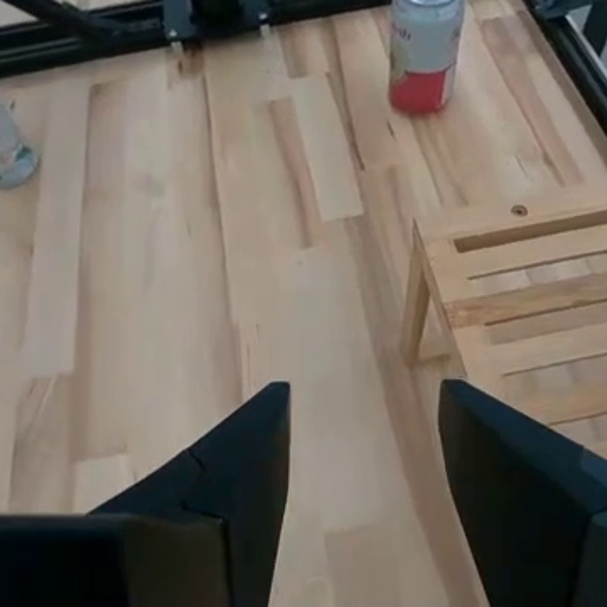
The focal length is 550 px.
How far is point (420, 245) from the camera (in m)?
0.29
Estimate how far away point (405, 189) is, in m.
0.52
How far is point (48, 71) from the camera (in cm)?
65.0
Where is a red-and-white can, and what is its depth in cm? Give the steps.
Location: (418, 49)
Edges: (390, 56), (456, 56)
Size in pixels = 456 - 390 = 66 px
Physical size ≈ 6.1 cm
Depth = focal length * physical size / size in pixels = 550 * 6.1 / 66 = 50.8 cm
